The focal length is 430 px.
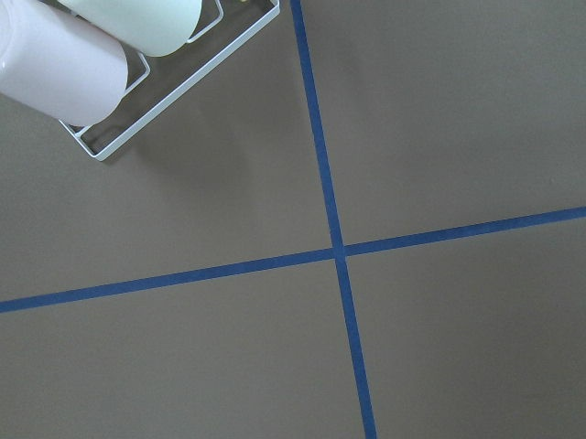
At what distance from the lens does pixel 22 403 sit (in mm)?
377

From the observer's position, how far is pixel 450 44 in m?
0.403

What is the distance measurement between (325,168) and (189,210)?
0.431 ft

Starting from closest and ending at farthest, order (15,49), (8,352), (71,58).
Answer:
(15,49) < (71,58) < (8,352)

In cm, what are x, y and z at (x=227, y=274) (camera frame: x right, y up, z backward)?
(-6.0, -4.8, -38.5)

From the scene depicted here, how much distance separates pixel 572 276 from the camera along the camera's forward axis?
1.253ft

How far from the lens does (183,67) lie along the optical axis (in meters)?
0.400

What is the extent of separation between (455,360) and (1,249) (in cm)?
42.3

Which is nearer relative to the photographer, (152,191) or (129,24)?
(129,24)

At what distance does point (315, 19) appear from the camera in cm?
40.7

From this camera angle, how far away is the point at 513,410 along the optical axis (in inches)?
14.65

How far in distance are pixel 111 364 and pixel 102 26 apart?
10.91 inches

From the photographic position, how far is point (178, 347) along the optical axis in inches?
14.96

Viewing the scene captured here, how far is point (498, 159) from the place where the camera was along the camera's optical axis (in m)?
0.392

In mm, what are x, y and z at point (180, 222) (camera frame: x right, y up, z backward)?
(-103, -1, -390)

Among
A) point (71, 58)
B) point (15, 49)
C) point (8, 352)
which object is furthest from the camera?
point (8, 352)

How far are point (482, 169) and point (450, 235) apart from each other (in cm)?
6.8

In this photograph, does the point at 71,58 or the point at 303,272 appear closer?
the point at 71,58

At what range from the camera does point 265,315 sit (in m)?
0.382

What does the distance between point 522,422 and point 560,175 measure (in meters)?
0.225

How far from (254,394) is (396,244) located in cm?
18.4

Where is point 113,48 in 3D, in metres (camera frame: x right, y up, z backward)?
(-0.126, 0.121, -0.296)
